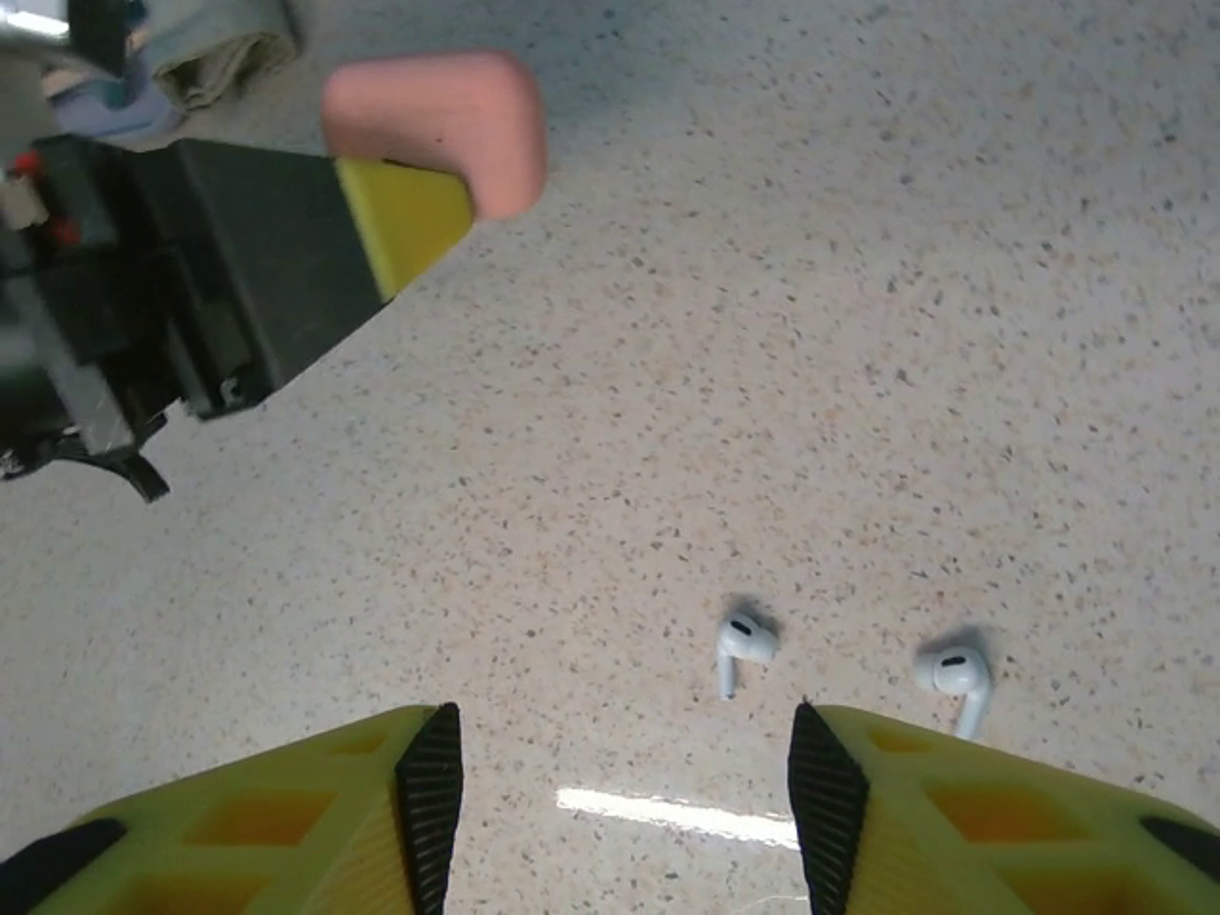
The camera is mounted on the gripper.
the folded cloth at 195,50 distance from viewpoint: 35.9 centimeters
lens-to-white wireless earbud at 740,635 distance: 26.8 centimeters
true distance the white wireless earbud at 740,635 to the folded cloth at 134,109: 46.0 centimeters
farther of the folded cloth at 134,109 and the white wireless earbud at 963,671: The folded cloth
